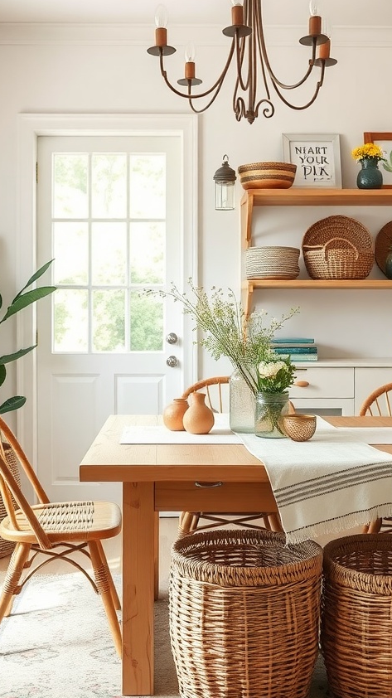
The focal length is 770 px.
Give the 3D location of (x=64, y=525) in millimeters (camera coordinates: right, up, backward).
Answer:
(-429, -576, -2511)

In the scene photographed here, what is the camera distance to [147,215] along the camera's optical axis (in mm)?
4261

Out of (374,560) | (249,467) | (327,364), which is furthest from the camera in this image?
(327,364)

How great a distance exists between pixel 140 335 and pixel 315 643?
2.39m

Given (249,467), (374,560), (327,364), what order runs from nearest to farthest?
(249,467) < (374,560) < (327,364)

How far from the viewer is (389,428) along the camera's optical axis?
2.71 meters

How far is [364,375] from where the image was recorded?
3.87 meters

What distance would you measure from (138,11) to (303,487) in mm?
2887

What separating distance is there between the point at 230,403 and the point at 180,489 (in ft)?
1.54

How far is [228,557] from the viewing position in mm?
2435

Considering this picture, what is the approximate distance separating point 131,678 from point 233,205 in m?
2.39

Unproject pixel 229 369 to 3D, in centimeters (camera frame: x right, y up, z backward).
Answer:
(19, -11, -430)

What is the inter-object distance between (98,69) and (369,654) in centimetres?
327

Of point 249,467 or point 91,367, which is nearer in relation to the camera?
point 249,467

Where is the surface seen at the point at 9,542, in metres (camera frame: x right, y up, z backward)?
(-0.89, -0.92, -3.68)

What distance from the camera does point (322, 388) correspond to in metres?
3.86

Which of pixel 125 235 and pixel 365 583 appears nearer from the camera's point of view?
pixel 365 583

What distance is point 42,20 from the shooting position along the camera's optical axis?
4.02m

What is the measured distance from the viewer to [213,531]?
2455 millimetres

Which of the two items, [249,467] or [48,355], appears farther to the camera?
[48,355]

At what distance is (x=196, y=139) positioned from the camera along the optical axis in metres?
4.14

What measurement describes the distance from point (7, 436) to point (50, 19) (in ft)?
8.03

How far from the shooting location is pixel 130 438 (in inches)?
96.0
